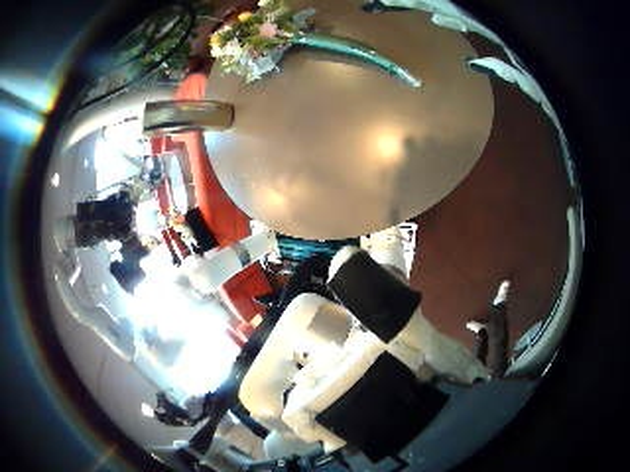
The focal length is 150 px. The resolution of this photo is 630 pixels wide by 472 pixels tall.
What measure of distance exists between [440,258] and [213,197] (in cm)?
168.8

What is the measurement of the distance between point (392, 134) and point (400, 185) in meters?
0.09

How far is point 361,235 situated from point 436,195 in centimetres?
16.7

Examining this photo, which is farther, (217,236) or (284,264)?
(217,236)

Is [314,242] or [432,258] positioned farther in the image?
[432,258]

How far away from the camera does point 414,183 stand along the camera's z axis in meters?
0.22

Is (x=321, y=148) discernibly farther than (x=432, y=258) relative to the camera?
No

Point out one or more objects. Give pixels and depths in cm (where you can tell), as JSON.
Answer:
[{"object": "bouquet", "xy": [256, 40]}, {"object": "short cylinder", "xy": [197, 115]}, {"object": "round table", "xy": [375, 158], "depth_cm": 23.9}]

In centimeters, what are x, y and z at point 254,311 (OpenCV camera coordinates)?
(-71.2, 102.3, 171.7)

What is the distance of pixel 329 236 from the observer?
355mm

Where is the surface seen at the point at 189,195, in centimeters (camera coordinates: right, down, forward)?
(-156.4, -48.2, 157.4)

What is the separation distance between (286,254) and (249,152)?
1.263ft

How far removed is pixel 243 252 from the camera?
468 millimetres

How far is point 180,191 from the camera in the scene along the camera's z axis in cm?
160.0

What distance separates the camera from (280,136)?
0.32 m

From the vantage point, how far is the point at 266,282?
1.92m

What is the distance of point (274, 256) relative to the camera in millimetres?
602

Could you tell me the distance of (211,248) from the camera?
0.95m
